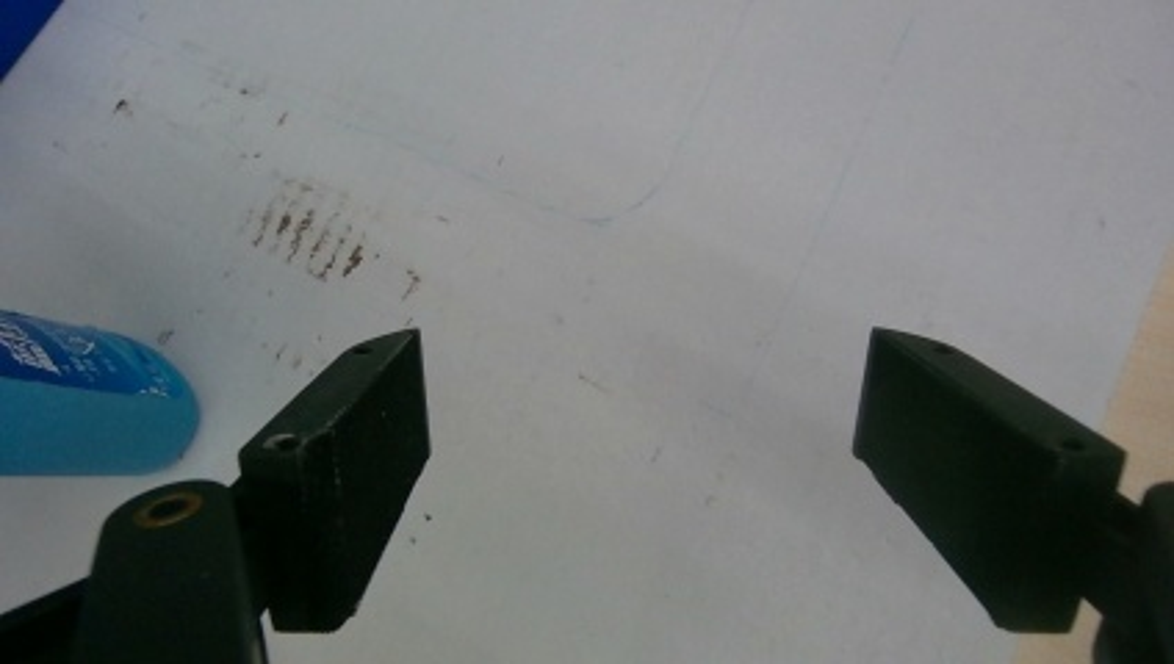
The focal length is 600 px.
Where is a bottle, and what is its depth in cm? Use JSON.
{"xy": [84, 408], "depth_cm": 22.5}
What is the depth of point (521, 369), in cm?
26.3
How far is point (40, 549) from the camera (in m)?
0.279
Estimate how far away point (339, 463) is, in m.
0.071
